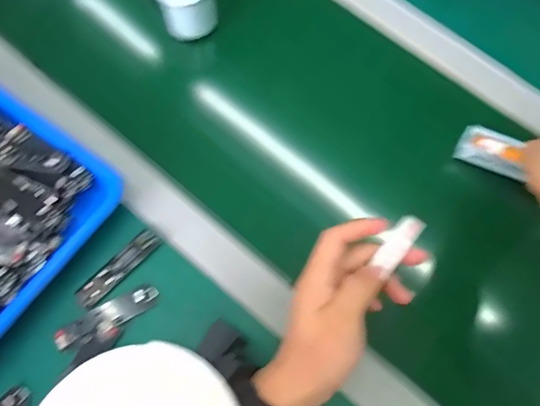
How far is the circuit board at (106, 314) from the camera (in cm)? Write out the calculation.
Edge pixels: (54, 343), (158, 291)
Actual span ~ 10.7 cm
Apparent span = sqrt((158 - 54)**2 + (343 - 291)**2) = 116 px
Focal length ~ 480 px
Depth = focal length * actual span / apparent span = 480 * 10.7 / 116 = 44.3 cm
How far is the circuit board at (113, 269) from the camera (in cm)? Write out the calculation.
Edge pixels: (79, 304), (155, 233)
Actual span ~ 9.9 cm
Apparent span = sqrt((155 - 79)**2 + (304 - 233)**2) = 104 px
Depth = focal length * actual span / apparent span = 480 * 9.9 / 104 = 45.7 cm
